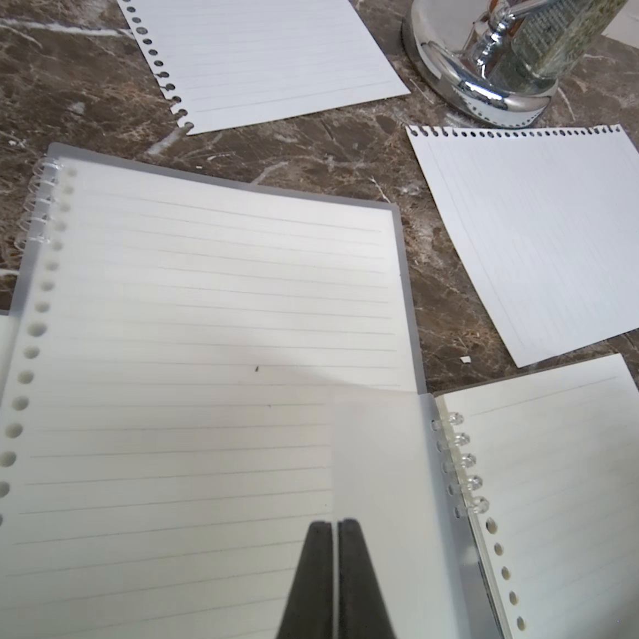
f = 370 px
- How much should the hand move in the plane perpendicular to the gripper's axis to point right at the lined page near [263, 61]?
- left: 0.047 m and up: 0.128 m
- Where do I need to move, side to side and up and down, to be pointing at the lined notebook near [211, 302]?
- left: 0.058 m and up: 0.018 m
